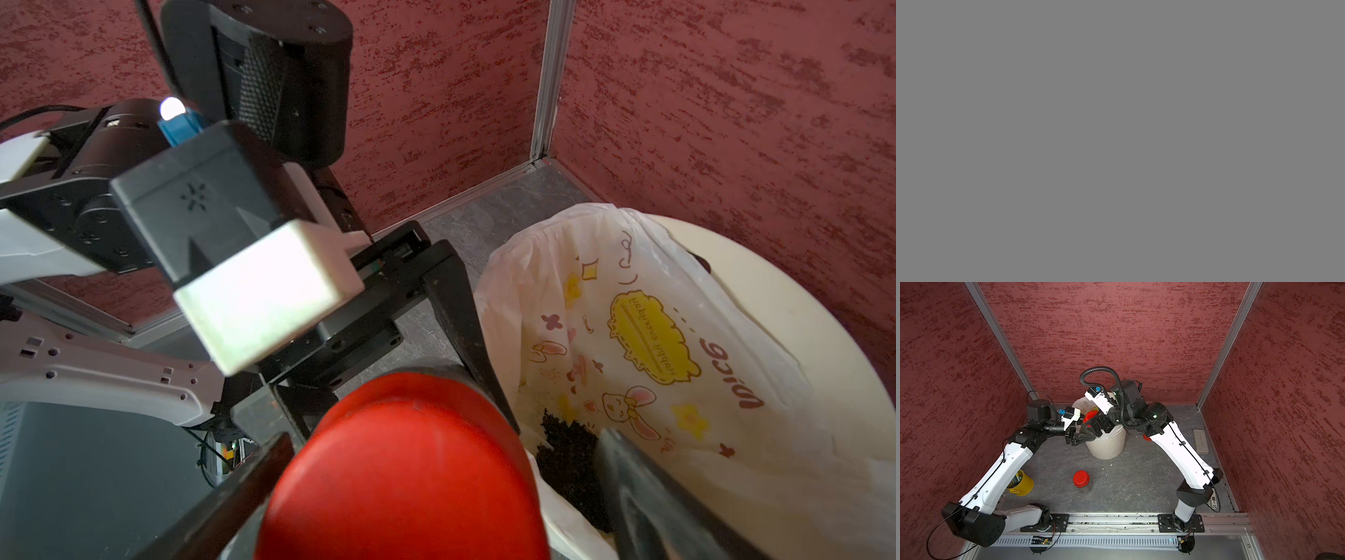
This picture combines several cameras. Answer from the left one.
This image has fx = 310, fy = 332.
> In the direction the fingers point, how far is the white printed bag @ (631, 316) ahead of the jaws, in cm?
Roughly 21.5 cm.
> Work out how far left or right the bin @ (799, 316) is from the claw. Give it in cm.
27.0 cm right.
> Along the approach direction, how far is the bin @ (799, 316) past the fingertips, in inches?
Roughly 5.5 in.
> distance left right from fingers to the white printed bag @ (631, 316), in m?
0.195 m right.
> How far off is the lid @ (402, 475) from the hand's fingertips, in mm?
Roughly 34 mm.
